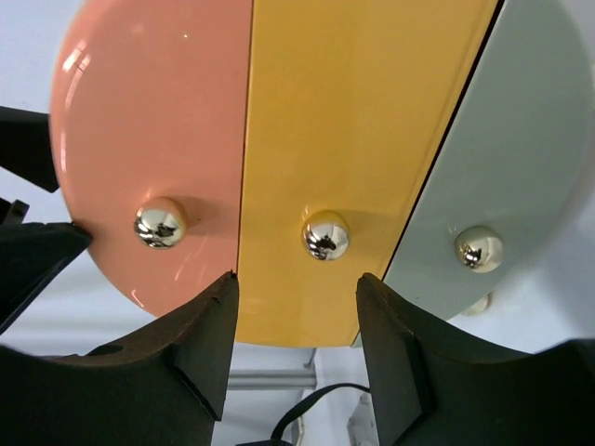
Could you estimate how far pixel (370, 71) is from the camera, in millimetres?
approximately 125 millimetres
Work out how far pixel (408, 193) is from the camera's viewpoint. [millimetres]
approximately 157 millimetres
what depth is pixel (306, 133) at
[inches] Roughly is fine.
approximately 5 inches
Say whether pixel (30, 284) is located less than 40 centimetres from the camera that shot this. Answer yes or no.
yes
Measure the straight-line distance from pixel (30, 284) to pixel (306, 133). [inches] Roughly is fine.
approximately 6 inches
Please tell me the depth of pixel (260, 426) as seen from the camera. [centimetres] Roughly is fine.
approximately 88 centimetres
